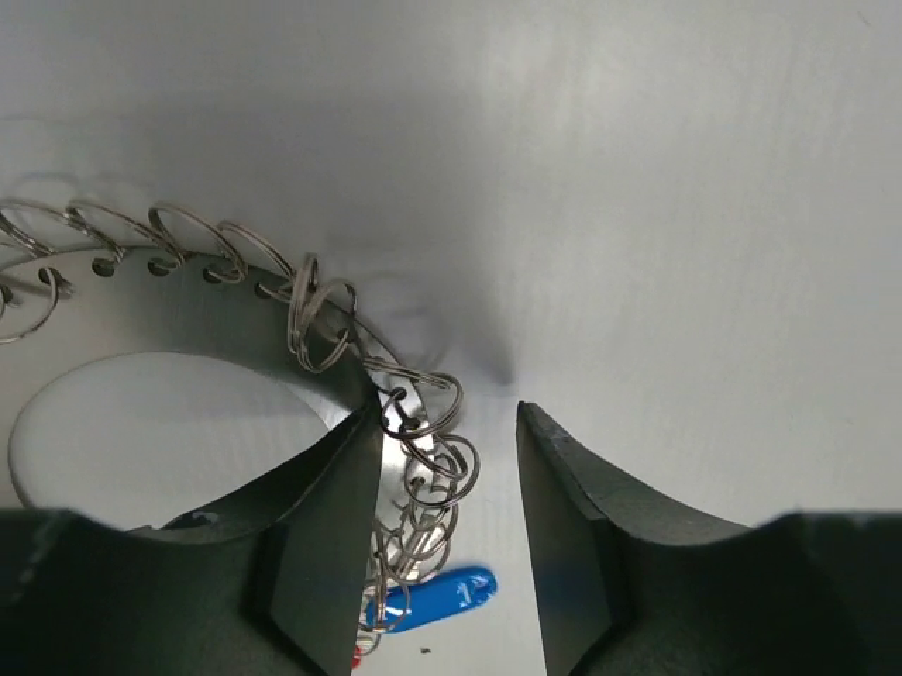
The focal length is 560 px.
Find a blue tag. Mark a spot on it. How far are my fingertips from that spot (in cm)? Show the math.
Where the fingertips would meet: pixel (448, 410), depth ≈ 14.9 cm
Blue tag: pixel (461, 590), depth ≈ 19.7 cm
Ahead = object depth - fingertip depth = 19.7 - 14.9 = 4.8 cm
Right of the fingertips ≈ 0.4 cm
Down from the fingertips ≈ 7.0 cm
Straight-line distance = √(ahead² + right² + down²) = √(4.8² + 0.4² + 7.0²) = 8.5 cm
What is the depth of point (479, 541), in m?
0.19
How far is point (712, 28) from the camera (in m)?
0.11
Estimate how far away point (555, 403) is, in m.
0.16
